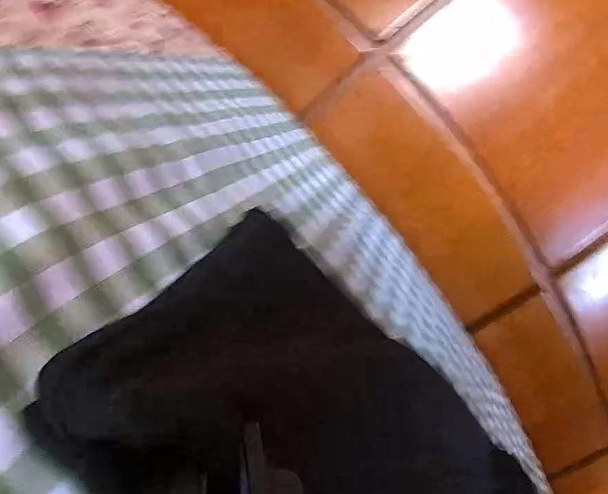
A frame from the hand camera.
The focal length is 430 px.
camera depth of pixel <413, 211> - 59.4 centimetres
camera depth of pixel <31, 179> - 16.1 centimetres
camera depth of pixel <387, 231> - 54.4 centimetres
